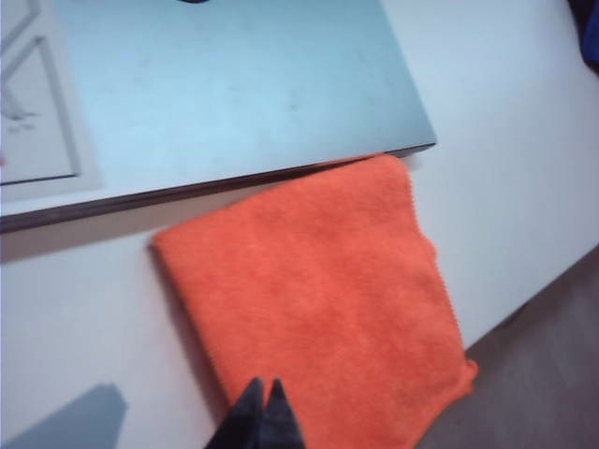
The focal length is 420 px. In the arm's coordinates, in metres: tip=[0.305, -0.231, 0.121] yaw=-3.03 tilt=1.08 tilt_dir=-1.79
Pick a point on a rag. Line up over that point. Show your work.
Rag: at (318, 299)
Spot straight below the gripper: (151, 414)
Error right in the picture: about 0.070 m
Error up in the picture: about 0.057 m
Picture right, in the arm's axes = (cos(yaw), sin(yaw)) = (cos(-3.03), sin(-3.03)) = (-0.994, -0.111)
Picture up, in the arm's axes = (-sin(yaw), cos(yaw)) = (0.111, -0.994)
Move = error right * picture right + error up * picture up = 0.070 * (-0.994, -0.111) + 0.057 * (0.111, -0.994) = (-0.063, -0.064) m
New position = tip + move = (0.305, -0.231) + (-0.063, -0.064) = (0.242, -0.295) m
Distance to move = sqrt((-0.063)^2 + (-0.064)^2) = 0.090 m
Lined up already (within 0.02 m)? 0.090 >= 0.02, so no
